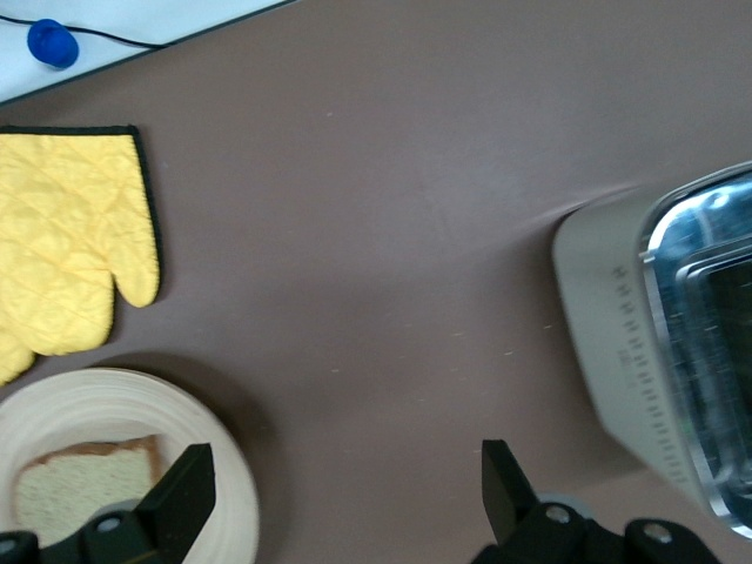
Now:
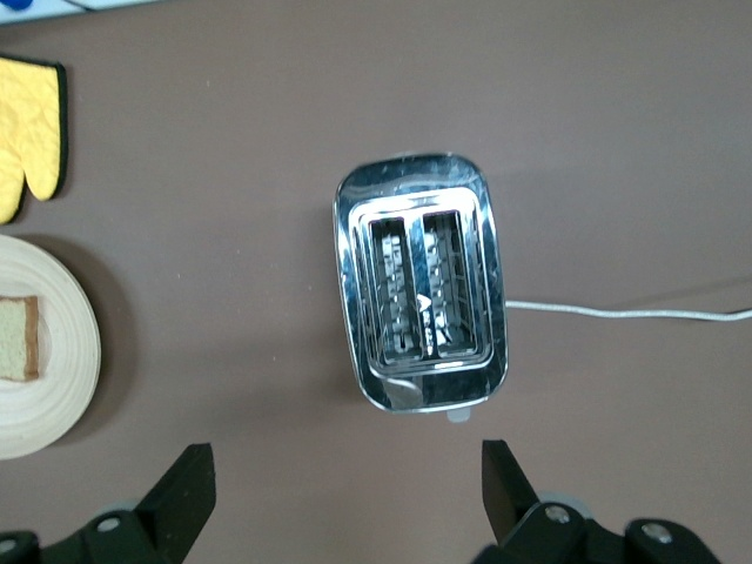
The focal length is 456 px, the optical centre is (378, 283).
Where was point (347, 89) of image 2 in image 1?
[516, 88]
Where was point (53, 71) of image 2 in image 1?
[127, 136]
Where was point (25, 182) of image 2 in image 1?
[116, 289]
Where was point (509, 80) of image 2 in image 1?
[731, 34]
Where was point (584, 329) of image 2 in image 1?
out of view
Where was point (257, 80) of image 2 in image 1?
[396, 97]
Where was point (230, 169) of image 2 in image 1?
[380, 221]
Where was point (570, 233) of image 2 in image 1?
out of view
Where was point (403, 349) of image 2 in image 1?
out of view
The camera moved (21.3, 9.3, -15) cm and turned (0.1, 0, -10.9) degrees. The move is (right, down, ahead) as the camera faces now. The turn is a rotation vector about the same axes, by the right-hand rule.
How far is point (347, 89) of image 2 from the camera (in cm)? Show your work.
Same point in image 1: (516, 88)
Lens distortion: small
Without the rotation = (516, 88) rotated by (-0.1, 0, 10.9) degrees = (550, 119)
Shift in x = 550 − 347 = 203 px
Pixels from centre = 550 − 378 = 172 px
Depth = (focal length × move right − pixels from centre × move ahead) / shift = (456 × 21.3 − 172 × (-15)) / 203 = (9712.8 − (-2580)) / 203 = 12292.8 / 203 = 60.6 cm
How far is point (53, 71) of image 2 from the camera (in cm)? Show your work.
Same point in image 1: (127, 136)
Lens distortion: small
Without the rotation = (127, 136) rotated by (-0.1, 0, 10.9) degrees = (159, 92)
Shift in x = 159 − 53 = 106 px
Pixels from centre = 159 − 378 = -219 px
Depth = (focal length × move right − pixels from centre × move ahead) / shift = (456 × 21.3 − (-219) × (-15)) / 106 = (9712.8 − 3285) / 106 = 6427.8 / 106 = 60.6 cm
